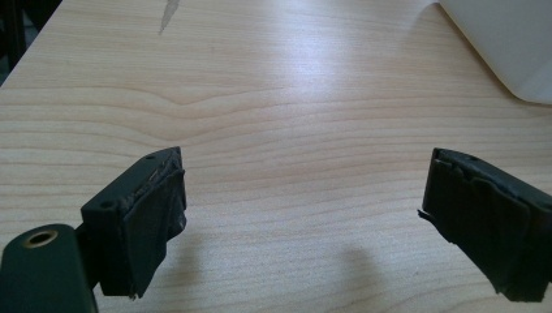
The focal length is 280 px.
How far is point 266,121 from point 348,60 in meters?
0.08

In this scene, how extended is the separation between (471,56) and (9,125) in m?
0.29

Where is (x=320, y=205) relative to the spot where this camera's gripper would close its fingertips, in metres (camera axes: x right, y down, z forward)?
(0.010, 0.014, 0.011)

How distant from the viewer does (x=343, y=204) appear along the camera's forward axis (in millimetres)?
126

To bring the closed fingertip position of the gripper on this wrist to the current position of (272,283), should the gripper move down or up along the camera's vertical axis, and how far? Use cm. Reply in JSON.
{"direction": "down", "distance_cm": 3.9}

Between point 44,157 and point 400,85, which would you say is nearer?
point 44,157

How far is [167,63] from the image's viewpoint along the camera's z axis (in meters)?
0.17

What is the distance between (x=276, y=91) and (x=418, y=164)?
87 millimetres

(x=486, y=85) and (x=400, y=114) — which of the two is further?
(x=486, y=85)

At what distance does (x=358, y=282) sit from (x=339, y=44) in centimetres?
16.1

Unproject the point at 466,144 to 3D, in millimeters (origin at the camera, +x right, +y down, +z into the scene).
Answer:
(107, -7, 158)

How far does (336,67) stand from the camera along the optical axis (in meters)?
0.19

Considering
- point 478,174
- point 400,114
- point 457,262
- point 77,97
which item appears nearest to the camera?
point 478,174

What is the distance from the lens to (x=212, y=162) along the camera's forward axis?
5.17 inches

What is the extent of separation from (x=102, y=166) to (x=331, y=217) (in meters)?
0.10

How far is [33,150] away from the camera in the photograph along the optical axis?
0.407ft

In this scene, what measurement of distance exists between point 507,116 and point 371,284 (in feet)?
0.49

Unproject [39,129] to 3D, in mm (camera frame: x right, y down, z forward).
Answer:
(-110, -13, 131)

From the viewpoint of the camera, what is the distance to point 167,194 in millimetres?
78

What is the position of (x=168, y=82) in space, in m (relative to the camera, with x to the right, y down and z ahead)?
(-0.061, -0.042, 0.159)

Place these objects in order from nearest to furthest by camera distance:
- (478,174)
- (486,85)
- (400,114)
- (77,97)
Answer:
1. (478,174)
2. (77,97)
3. (400,114)
4. (486,85)

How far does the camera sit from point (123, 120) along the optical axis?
14.0 centimetres

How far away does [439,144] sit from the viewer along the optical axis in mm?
155

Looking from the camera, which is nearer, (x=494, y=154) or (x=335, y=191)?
(x=335, y=191)

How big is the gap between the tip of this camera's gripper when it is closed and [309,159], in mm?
26

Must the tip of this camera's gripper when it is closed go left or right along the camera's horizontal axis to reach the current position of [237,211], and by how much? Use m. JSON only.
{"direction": "left", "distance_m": 0.026}

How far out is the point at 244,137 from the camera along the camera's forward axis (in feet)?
0.47
